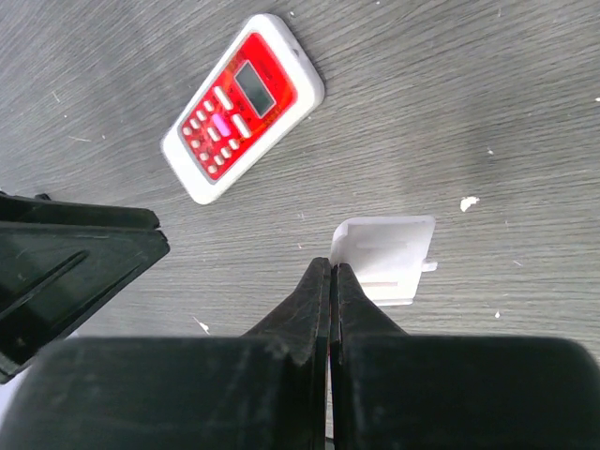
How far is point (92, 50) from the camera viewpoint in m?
0.324

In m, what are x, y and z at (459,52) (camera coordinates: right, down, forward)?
(0.069, -0.074, 0.168)

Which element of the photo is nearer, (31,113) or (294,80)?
(294,80)

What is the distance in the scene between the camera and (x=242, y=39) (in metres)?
0.215

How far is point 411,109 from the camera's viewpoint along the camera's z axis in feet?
0.625

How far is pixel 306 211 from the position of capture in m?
0.256

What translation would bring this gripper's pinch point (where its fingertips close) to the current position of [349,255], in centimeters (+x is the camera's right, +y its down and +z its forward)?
(0.5, -0.7, -1.2)

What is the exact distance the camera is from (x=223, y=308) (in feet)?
1.162

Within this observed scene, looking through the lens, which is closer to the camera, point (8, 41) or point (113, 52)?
point (113, 52)

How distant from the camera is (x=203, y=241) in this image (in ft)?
1.094

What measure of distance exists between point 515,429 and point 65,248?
204 millimetres

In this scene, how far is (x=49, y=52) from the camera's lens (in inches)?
14.25

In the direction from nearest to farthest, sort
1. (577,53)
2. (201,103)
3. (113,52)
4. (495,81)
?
(577,53), (495,81), (201,103), (113,52)

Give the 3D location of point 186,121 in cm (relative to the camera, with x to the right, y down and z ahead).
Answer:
(-7.1, -6.6, 26.5)

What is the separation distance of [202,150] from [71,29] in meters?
0.167

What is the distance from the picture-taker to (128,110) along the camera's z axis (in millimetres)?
326

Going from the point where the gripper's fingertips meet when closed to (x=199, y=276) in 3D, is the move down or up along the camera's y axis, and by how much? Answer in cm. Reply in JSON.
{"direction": "down", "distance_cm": 2.6}

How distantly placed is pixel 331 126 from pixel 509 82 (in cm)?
9.3

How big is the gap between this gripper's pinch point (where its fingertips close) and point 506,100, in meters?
0.104

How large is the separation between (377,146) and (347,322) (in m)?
0.139

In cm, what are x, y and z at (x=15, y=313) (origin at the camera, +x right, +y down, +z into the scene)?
(-12.4, 3.9, 18.9)

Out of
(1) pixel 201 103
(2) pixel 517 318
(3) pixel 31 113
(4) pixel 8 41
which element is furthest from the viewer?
(3) pixel 31 113

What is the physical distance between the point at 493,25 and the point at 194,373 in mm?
177

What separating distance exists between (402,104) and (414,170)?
0.108 feet

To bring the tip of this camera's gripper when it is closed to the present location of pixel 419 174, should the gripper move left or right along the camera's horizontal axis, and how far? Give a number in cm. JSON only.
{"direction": "right", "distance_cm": 4.9}

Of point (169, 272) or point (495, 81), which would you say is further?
point (169, 272)

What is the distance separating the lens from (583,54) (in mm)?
142
